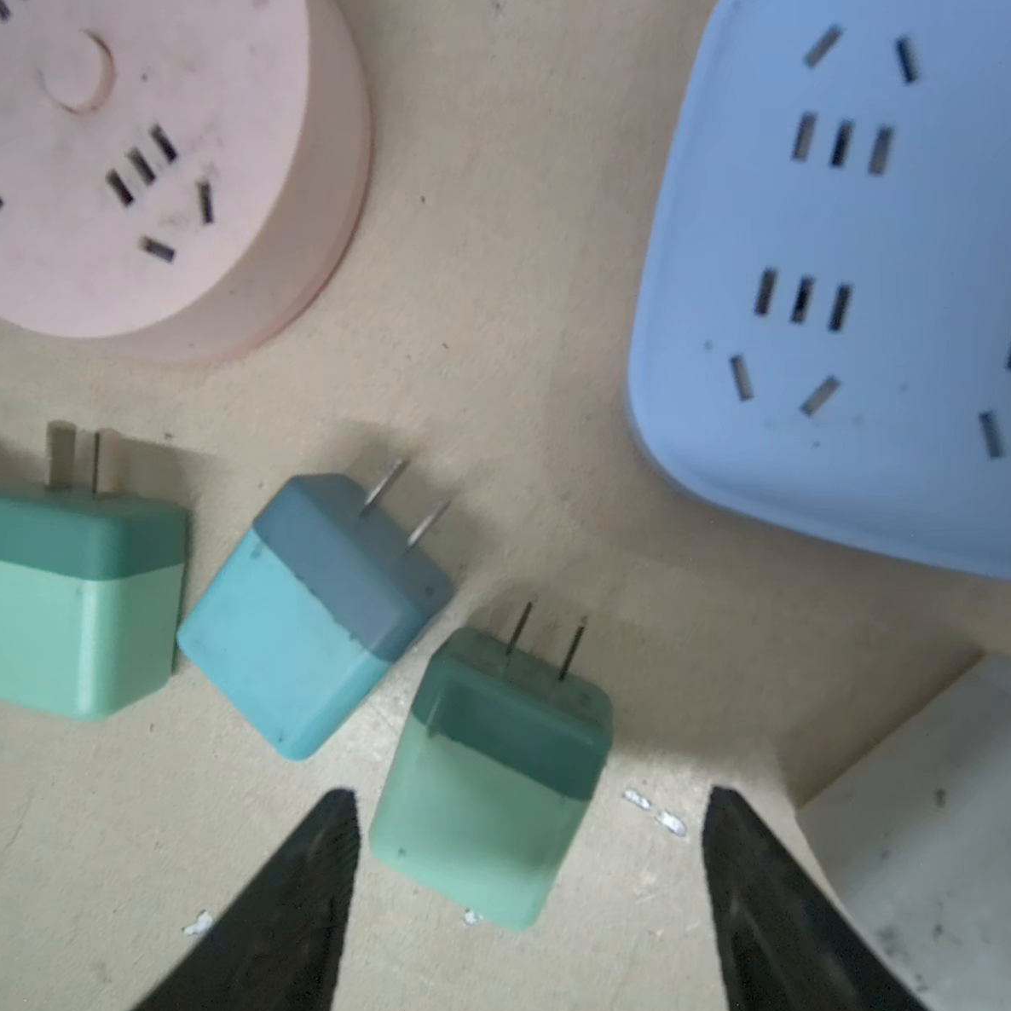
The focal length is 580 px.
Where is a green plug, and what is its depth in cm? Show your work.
Position in the image: (510, 725)
Endpoints: (406, 721), (592, 794)
Span in pixels = sqrt((592 - 406)**2 + (794 - 721)**2) = 200 px
Real span ~ 4.0 cm
Depth = focal length * real span / span in pixels = 580 * 4.0 / 200 = 11.6 cm
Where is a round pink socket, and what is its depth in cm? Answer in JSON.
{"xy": [129, 153], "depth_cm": 11.6}
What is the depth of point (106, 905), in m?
0.16
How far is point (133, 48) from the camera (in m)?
0.12
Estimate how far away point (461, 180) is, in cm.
13.6
